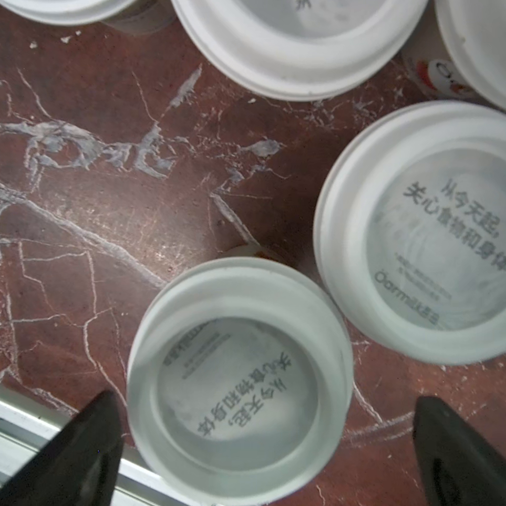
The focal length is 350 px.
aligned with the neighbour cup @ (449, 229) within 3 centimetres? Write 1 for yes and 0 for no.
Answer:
0
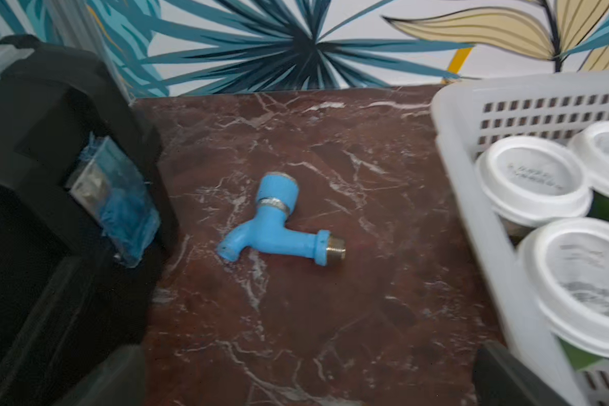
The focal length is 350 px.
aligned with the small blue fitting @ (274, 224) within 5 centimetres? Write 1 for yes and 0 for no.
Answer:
0
